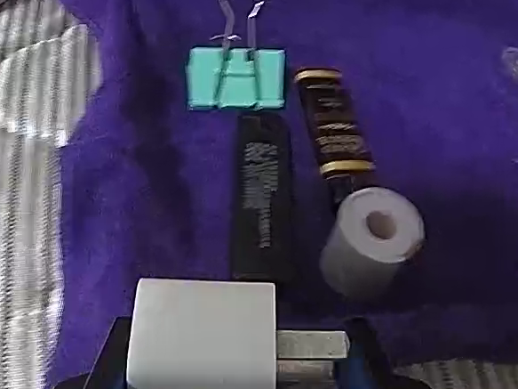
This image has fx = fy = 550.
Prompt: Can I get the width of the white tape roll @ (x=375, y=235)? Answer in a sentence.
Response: I'd say 0.027 m.

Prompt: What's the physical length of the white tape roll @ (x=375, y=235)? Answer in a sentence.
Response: It's 0.041 m long.

